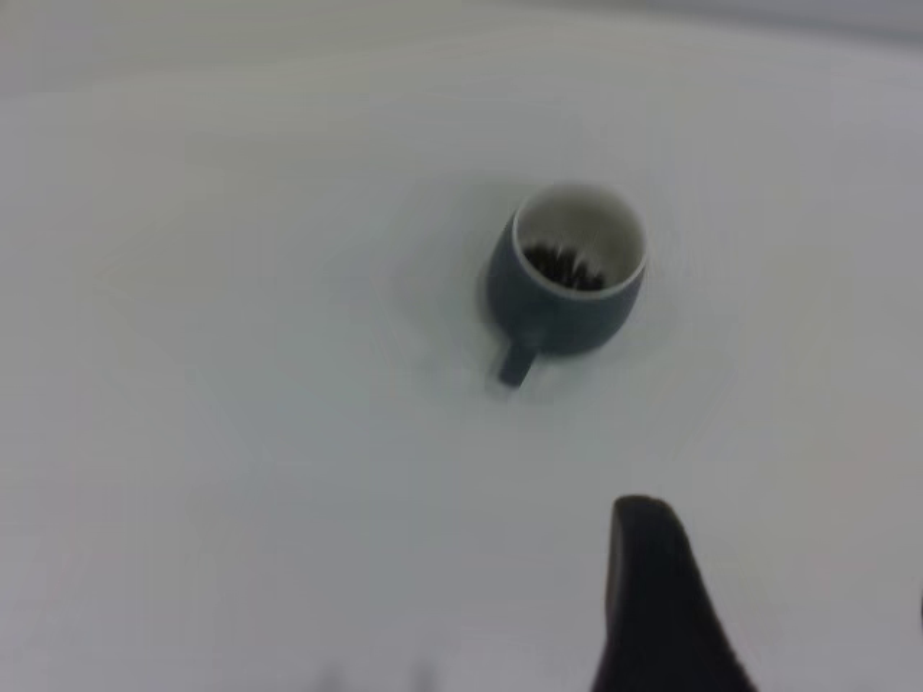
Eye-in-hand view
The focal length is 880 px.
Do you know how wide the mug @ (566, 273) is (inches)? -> 3.9
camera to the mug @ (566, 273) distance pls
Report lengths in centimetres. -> 52.3
